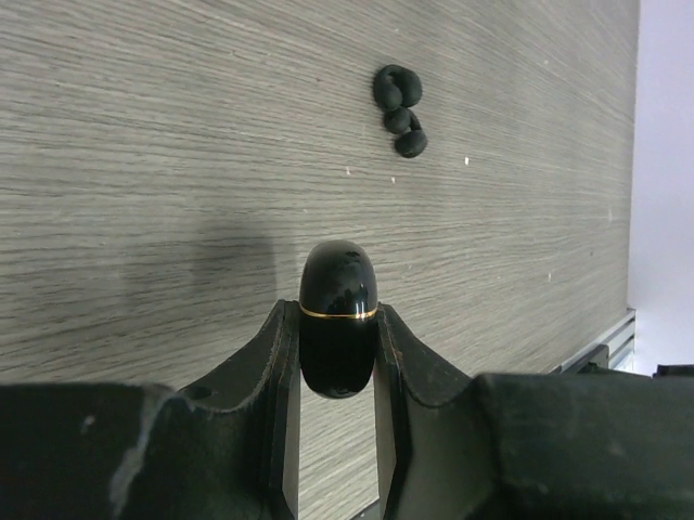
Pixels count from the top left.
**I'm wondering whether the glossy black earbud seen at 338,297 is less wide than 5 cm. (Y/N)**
Y

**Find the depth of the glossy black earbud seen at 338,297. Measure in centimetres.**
Around 11.3 cm.

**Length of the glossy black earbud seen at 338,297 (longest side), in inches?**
It's 1.8 in long.

